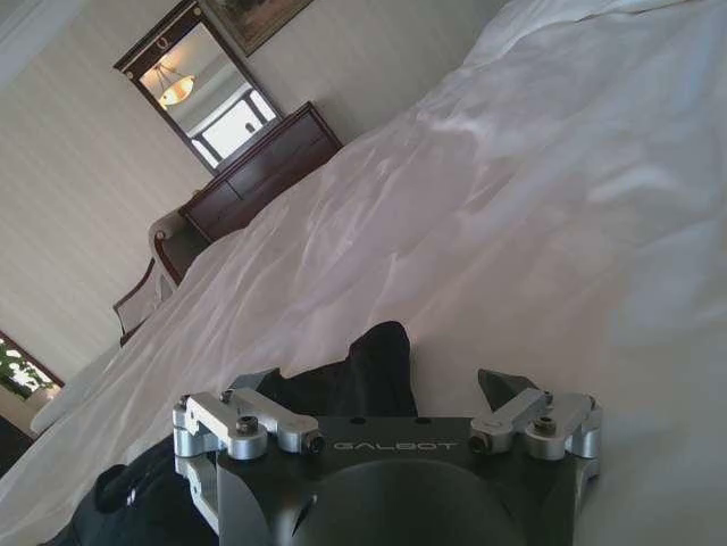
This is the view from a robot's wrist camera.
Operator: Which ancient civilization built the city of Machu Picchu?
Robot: Machu Picchu was built by the Inca civilization.
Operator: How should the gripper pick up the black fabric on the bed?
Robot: Pinch a raised fold of the fabric gently and lift slowly, without catching the white bedding underneath.
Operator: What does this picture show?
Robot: It shows a tilted view of a bedroom from a gripper above a bed with white bedding and a piece of black fabric on it.
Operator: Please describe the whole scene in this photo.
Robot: A dark gripper is held over a bed covered in rumpled white bedding, with some black fabric lying beside and behind it. The view is tilted, and in the background there is a dark wooden dresser, a framed mirror reflecting a lit lamp, and a pale striped wall. Part of a framed picture and some seating can also be seen.
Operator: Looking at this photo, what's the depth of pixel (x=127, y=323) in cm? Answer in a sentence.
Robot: The depth at pixel (x=127, y=323) is 361.4 centimetres.
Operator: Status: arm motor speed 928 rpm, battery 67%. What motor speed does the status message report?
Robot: 928 rpm
